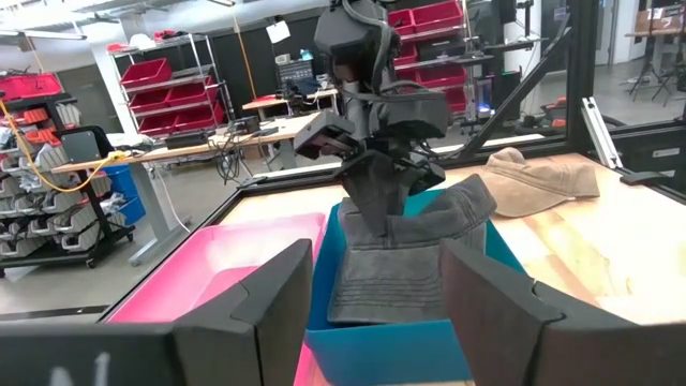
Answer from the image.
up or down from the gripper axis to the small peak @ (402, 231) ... down
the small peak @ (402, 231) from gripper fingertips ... 8.8 in
